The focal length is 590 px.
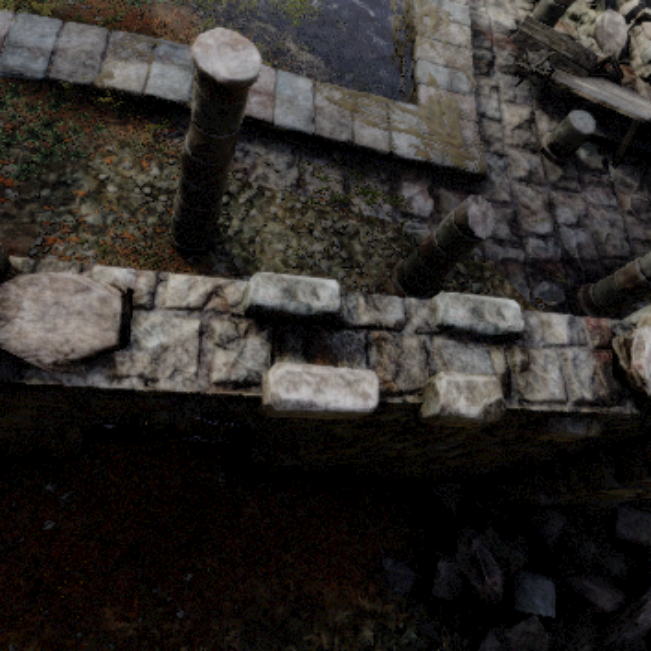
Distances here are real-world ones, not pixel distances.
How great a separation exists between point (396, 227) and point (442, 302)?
227 inches

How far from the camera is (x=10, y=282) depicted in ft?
10.4

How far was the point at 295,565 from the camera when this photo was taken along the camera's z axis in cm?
720

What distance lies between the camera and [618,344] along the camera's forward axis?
4.17 m

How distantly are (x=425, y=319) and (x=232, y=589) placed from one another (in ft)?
14.4

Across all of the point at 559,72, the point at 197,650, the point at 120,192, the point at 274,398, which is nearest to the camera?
the point at 274,398

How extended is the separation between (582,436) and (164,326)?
3.00m

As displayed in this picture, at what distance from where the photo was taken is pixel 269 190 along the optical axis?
9.15 metres

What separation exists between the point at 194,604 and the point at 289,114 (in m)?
6.88

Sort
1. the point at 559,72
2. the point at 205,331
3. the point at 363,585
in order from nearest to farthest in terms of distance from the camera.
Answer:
the point at 205,331 → the point at 363,585 → the point at 559,72

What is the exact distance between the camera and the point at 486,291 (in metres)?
9.72

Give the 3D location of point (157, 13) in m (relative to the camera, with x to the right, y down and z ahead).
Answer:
(-3.00, -5.58, 9.91)

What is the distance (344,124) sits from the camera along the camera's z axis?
9655mm

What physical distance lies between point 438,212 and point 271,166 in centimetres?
302

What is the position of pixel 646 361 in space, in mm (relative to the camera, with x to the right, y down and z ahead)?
(2167, 219, 3942)

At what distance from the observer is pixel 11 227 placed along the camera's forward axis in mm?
7631

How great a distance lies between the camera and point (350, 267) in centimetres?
904

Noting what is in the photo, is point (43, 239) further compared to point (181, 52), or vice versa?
point (181, 52)

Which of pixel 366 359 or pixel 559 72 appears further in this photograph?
pixel 559 72

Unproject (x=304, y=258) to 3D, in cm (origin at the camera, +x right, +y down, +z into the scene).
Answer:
(-30, -106, 885)

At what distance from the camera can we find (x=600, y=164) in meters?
11.7

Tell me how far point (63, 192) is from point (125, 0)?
4.21 m

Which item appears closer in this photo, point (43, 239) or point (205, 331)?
point (205, 331)
